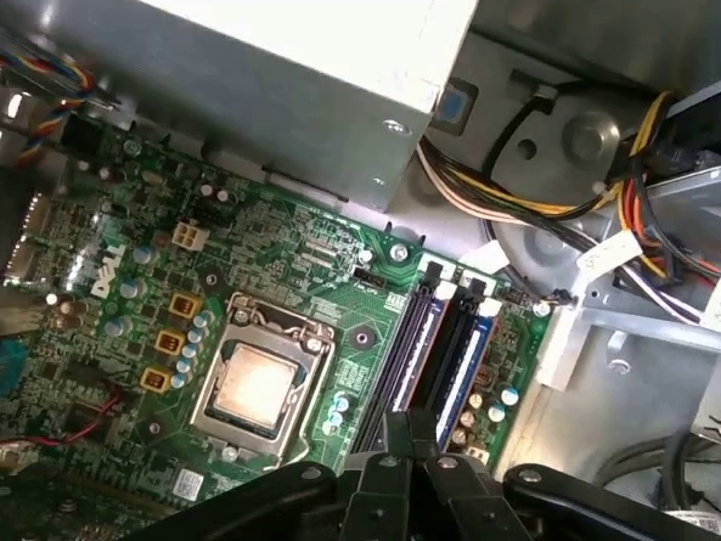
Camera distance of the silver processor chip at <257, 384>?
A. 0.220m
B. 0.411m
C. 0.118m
A
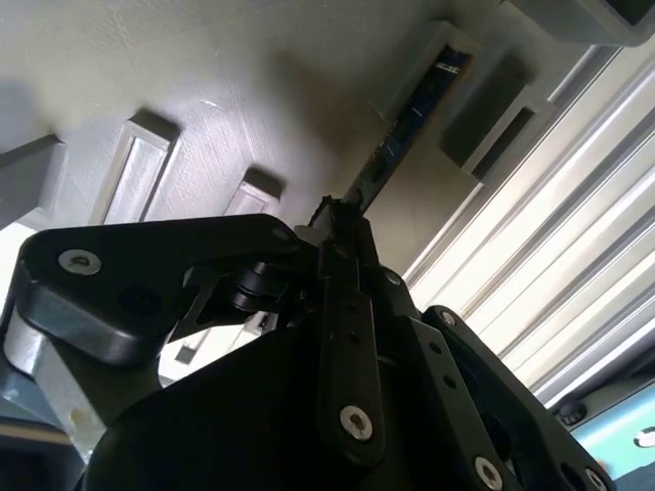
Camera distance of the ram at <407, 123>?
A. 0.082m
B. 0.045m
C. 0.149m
C
